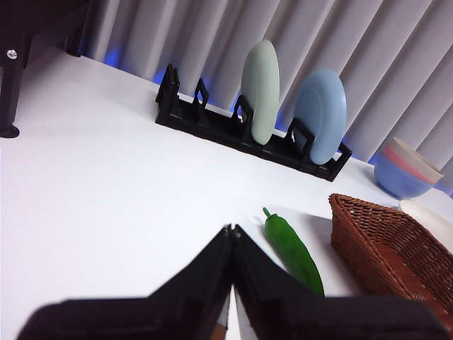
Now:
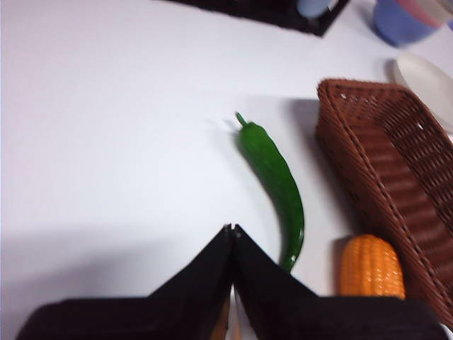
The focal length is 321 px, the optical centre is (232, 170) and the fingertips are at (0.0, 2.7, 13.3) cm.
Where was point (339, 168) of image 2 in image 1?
[354, 266]
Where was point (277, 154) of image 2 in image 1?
[298, 241]
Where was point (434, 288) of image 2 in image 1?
out of view
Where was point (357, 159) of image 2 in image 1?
[371, 254]
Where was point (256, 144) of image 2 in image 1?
[280, 230]
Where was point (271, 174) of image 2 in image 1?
[293, 256]
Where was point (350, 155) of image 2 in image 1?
[364, 251]
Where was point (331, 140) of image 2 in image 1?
[344, 241]
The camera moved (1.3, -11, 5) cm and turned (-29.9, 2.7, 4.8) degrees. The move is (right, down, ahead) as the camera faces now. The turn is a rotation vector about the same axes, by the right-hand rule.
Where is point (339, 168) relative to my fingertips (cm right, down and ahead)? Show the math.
Match in image 1: (354, 266)
Lens distortion: small
Without the rotation = (354, 266) rotated by (29.9, -2.7, -4.8) degrees = (336, 85)
Disparity in y = 85 - 168 = -83 px
Pixels from centre = 85 - 170 = -85 px
Depth = (focal length * move down - pixels from centre * move ahead) / disparity = (321 * (-11) - (-85) * 5) / (-83) = (-3531 - (-425)) / (-83) = -3106 / (-83) = 37.4 cm
Right of the camera = (x - centre x) * depth / focal length = (339 - 232) * 37.4 / 321 = 12.5 cm
Down from the camera = (y - centre y) * depth / focal length = (168 - 170) * 37.4 / 321 = -0.2 cm
From the fingertips = (right, down, depth) - fingertips = (12.5, -0.2, 37.4) - (0.0, 2.7, 13.3) = (12.5, -2.9, 24.1) cm
Would the fingertips close on that exact spot? no
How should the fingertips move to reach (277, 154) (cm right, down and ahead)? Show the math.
Match in image 1: (298, 241)
Lens distortion: small
Without the rotation = (298, 241) rotated by (29.9, -2.7, -4.8) degrees = (282, 64)
Disparity in y = 64 - 154 = -90 px
Pixels from centre = 64 - 170 = -106 px
Depth = (focal length * move down - pixels from centre * move ahead) / disparity = (321 * (-11) - (-106) * 5) / (-90) = (-3531 - (-530)) / (-90) = -3001 / (-90) = 33.3 cm
Right of the camera = (x - centre x) * depth / focal length = (277 - 232) * 33.3 / 321 = 4.7 cm
Down from the camera = (y - centre y) * depth / focal length = (154 - 170) * 33.3 / 321 = -1.7 cm
From the fingertips = (right, down, depth) - fingertips = (4.7, -1.7, 33.3) - (0.0, 2.7, 13.3) = (4.7, -4.4, 20.0) cm
Would the fingertips close on that exact spot? no
